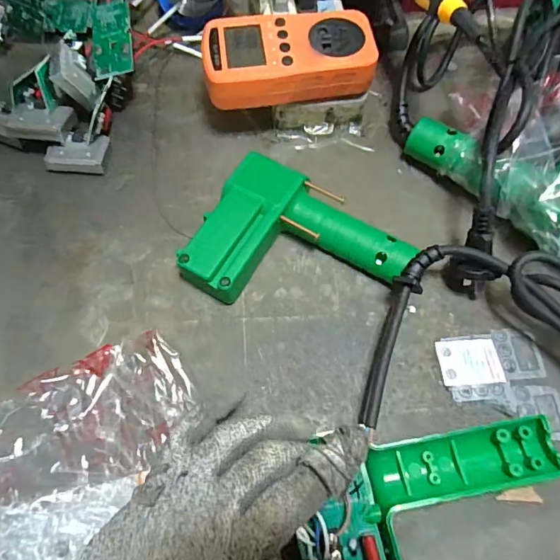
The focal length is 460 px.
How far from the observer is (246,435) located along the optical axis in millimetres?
231

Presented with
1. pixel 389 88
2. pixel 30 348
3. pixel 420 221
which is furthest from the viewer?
pixel 389 88

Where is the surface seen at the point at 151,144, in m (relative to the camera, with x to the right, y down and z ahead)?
(-0.107, -0.113, 0.373)

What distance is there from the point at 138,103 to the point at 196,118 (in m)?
0.055

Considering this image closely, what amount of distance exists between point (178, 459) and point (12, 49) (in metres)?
0.403

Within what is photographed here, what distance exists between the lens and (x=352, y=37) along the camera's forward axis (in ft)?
1.103

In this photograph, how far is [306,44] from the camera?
1.082 ft

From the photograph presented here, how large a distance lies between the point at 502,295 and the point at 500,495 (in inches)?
5.04

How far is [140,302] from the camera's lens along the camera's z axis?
1.056ft

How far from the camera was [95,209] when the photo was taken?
1.142 feet

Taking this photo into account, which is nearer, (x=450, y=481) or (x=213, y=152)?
(x=450, y=481)

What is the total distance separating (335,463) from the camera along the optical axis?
7.96 inches

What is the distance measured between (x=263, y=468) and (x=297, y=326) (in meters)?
0.121

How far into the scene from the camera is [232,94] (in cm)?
33.3

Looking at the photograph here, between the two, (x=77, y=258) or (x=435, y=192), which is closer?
(x=77, y=258)

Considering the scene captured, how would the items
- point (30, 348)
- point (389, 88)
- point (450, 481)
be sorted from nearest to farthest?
point (450, 481) < point (30, 348) < point (389, 88)

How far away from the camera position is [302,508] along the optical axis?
196mm

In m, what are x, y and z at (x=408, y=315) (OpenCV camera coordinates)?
(0.090, 0.024, 0.331)

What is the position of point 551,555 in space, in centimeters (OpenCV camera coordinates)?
(15.3, 15.5, 27.9)

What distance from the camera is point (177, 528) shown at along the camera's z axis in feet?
0.684

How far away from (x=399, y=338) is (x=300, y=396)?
3.13 inches

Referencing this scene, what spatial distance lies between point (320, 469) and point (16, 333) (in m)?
0.230

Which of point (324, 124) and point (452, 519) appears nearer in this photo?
point (452, 519)
